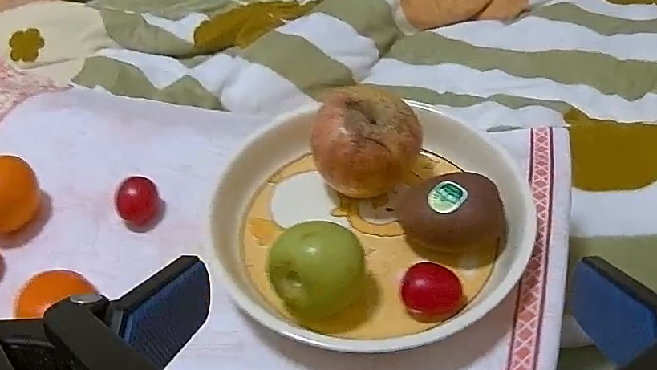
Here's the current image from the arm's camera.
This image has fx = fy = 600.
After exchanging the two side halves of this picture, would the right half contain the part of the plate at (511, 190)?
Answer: no
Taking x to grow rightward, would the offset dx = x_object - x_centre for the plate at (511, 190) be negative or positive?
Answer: positive
